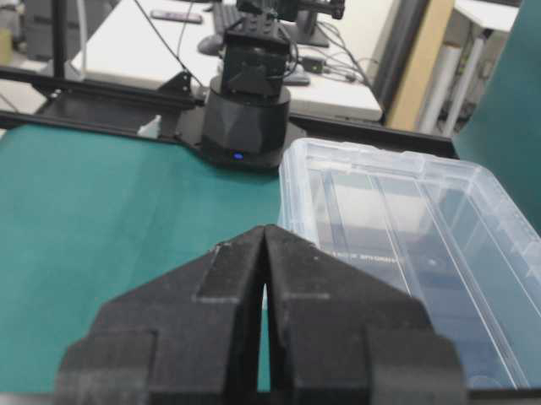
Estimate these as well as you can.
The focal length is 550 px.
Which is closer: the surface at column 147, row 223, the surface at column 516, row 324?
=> the surface at column 516, row 324
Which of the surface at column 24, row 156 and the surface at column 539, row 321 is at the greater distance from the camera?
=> the surface at column 24, row 156
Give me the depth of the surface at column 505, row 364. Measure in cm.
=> 39.8 cm
